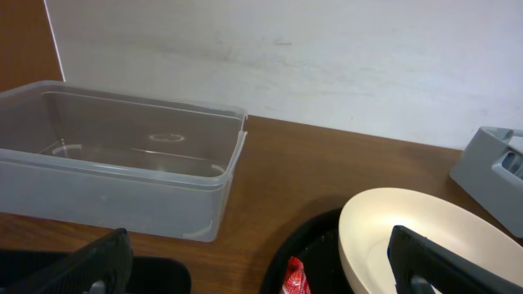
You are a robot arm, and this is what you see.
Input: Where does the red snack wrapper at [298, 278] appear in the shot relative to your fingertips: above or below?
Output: The red snack wrapper at [298, 278] appears below the fingertips in the shot.
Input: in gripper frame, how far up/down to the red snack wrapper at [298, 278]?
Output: It's 13.9 cm down in the gripper's frame.
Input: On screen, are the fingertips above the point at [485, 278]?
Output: Yes.
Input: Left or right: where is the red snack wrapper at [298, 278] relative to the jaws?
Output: Right, I think.
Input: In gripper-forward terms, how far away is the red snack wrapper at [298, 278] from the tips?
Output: Roughly 9.1 cm.
